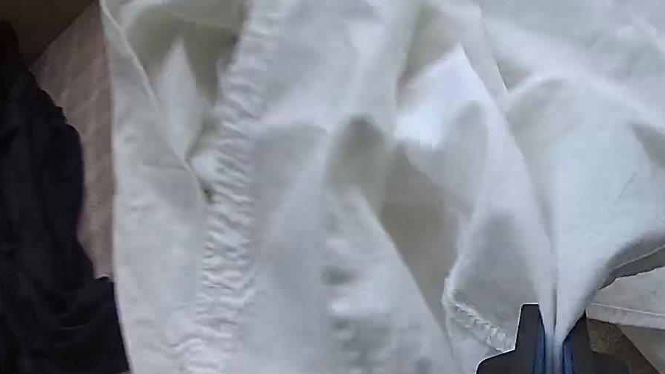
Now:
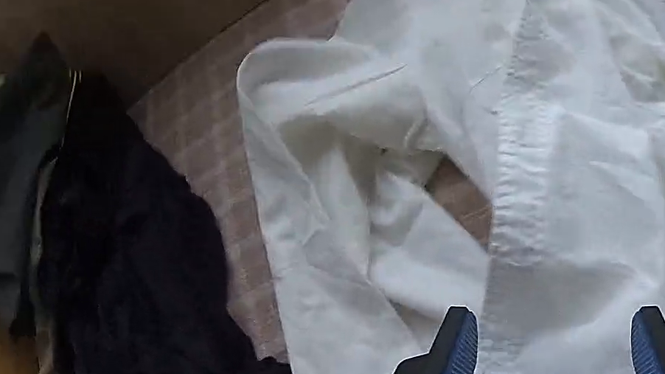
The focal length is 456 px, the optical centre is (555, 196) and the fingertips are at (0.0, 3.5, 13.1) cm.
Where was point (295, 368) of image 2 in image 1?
[117, 280]
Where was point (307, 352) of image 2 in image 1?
[128, 260]
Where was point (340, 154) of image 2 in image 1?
[182, 48]
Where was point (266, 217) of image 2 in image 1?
[116, 128]
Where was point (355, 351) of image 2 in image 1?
[173, 255]
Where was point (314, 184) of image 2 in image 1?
[151, 78]
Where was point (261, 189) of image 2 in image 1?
[116, 101]
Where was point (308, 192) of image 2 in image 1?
[146, 87]
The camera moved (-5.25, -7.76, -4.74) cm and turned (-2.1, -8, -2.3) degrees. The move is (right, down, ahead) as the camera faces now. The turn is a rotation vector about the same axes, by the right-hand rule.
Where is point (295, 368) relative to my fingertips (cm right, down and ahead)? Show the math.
Same point in image 1: (117, 280)
Lens distortion: too large to triangulate
Estimated depth: about 23.8 cm
Right of the camera: about -16.4 cm
Down from the camera: about 10.8 cm
Offset = (right, down, depth) - fingertips = (-16.4, 10.8, 23.8) - (0.0, 3.5, 13.1) = (-16.4, 7.3, 10.7) cm
Would closing now pinch that exact spot? no
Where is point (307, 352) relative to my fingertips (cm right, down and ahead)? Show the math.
Same point in image 1: (128, 260)
Lens distortion: too large to triangulate
Estimated depth: about 24.1 cm
Right of the camera: about -15.5 cm
Down from the camera: about 9.7 cm
Offset = (right, down, depth) - fingertips = (-15.5, 9.7, 24.1) - (0.0, 3.5, 13.1) = (-15.5, 6.2, 11.0) cm
Would closing now pinch that exact spot? no
